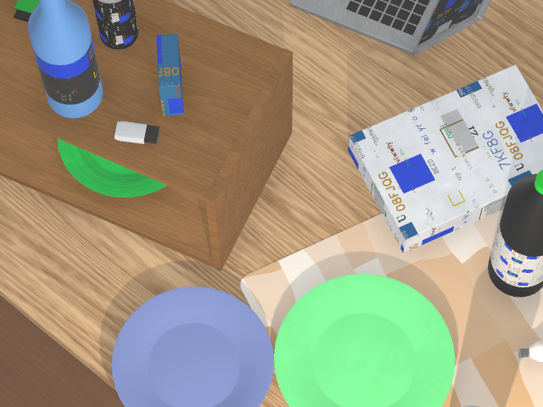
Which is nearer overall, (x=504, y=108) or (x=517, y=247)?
(x=517, y=247)

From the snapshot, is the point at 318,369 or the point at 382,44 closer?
the point at 318,369

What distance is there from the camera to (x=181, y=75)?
2353mm

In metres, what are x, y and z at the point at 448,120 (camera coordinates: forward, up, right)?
(2.539, 0.121, 0.259)

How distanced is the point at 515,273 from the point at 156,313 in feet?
1.669

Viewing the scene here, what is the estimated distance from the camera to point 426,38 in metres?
2.609

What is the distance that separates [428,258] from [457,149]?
0.164 meters

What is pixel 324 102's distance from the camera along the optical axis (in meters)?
2.614

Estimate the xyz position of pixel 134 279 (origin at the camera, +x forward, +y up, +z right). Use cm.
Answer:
(250.2, -11.0, -19.8)

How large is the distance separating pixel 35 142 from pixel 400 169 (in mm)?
543

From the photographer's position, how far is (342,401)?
2.420 meters

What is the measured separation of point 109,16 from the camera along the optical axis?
228.1 centimetres

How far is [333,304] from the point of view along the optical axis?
2.471 meters

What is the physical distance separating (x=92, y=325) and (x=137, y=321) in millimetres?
67

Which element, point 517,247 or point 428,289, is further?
point 428,289

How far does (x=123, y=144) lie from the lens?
7.585 feet

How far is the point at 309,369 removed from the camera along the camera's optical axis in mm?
2437

